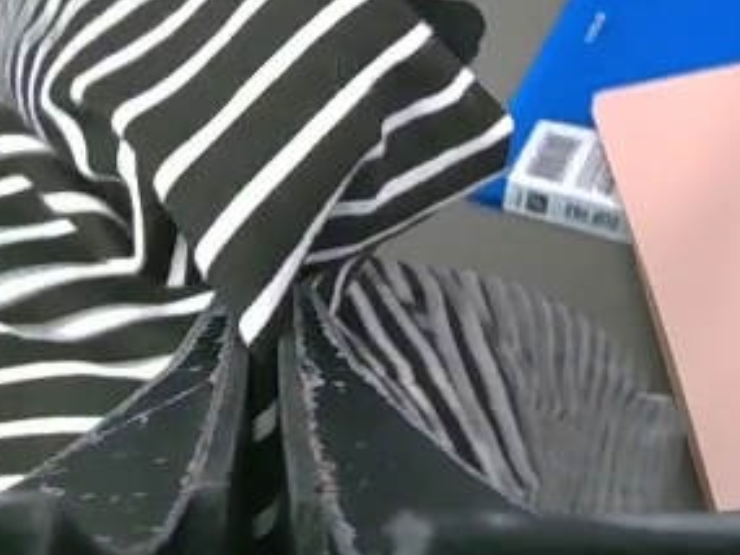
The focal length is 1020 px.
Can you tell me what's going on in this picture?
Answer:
A gripper with two worn dark fingers is pinching a dark cloth with white stripes above a grey surface, with a grey striped fabric, a blue flat item, a small white box and a pink flat item nearby.
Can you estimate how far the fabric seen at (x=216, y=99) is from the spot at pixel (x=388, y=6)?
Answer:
0.028 m
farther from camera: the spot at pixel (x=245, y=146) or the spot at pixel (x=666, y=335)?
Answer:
the spot at pixel (x=666, y=335)
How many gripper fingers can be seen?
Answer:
Two fingers.
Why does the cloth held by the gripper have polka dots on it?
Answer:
The cloth doesn't have polka dots; it has white stripes on a dark background.
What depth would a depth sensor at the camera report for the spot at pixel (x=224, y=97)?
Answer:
0.141 m
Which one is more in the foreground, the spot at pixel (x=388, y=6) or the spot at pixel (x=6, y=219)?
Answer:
the spot at pixel (x=388, y=6)
